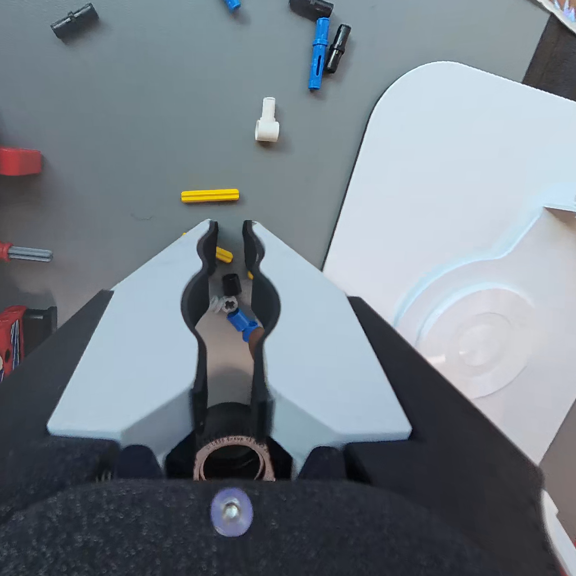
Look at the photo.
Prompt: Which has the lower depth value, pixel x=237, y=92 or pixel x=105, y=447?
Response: pixel x=105, y=447

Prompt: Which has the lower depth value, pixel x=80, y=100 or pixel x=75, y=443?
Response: pixel x=75, y=443

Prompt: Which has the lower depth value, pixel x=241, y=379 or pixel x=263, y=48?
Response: pixel x=263, y=48

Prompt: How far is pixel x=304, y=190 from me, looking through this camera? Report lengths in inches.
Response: 6.1

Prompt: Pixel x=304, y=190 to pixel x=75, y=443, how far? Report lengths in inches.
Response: 4.9

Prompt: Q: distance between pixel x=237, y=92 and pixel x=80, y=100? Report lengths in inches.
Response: 2.3

